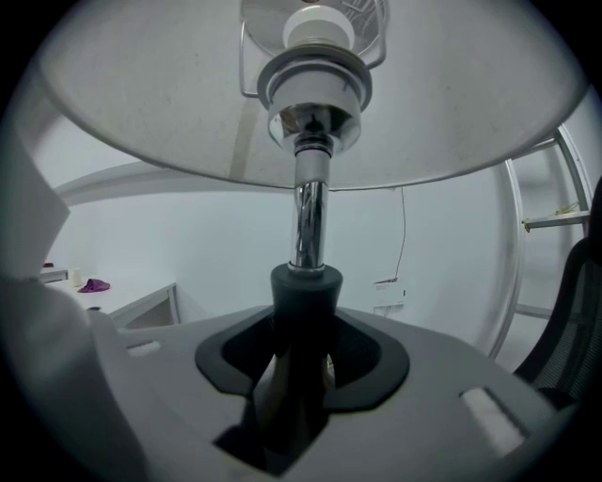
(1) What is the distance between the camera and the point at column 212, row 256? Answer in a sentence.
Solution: From the lens, the point at column 212, row 256 is about 71.7 centimeters away.
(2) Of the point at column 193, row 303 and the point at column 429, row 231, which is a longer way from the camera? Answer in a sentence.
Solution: Given the point at column 193, row 303 and the point at column 429, row 231, the farther one from the lens is the point at column 429, row 231.
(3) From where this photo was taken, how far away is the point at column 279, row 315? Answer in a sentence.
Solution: From the lens, the point at column 279, row 315 is about 7.8 centimeters away.
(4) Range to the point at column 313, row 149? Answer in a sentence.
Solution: From the viewpoint of this photo, the point at column 313, row 149 is 7.1 centimeters away.
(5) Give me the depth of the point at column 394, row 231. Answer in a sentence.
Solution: The depth of the point at column 394, row 231 is 100.7 centimeters.
